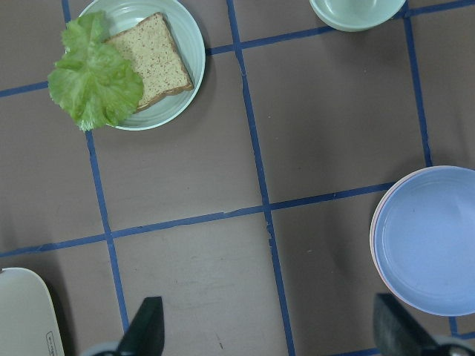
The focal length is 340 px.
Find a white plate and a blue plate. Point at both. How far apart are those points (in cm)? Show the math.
White plate: pixel (124, 14), depth ≈ 50.4 cm
Blue plate: pixel (423, 225), depth ≈ 49.8 cm
Difference in the image plane ≈ 53.4 cm
Depth difference = 50.4 − 49.8 = 0.6 cm
Total distance = √(difference in the image plane² + depth difference²) = √(53.4² + 0.6²) = 53.4 cm
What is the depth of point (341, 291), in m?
0.513
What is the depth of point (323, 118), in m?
0.504
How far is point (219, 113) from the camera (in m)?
0.511
